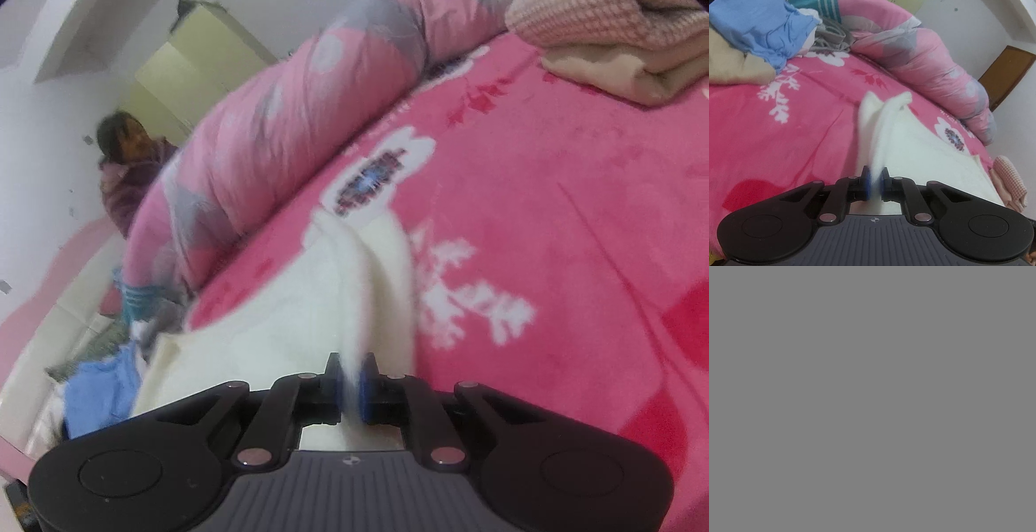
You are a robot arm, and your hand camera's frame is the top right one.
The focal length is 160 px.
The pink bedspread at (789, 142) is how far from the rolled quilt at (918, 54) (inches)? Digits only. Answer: 22.4
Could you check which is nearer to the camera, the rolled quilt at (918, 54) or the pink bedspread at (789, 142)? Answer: pink bedspread
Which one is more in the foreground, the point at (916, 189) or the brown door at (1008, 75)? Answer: point at (916, 189)
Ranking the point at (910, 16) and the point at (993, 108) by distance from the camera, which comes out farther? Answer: point at (993, 108)
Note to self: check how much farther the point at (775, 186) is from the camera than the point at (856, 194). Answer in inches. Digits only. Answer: 1.0
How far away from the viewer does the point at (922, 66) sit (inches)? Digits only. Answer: 22.8
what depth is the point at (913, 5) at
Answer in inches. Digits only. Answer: 60.0
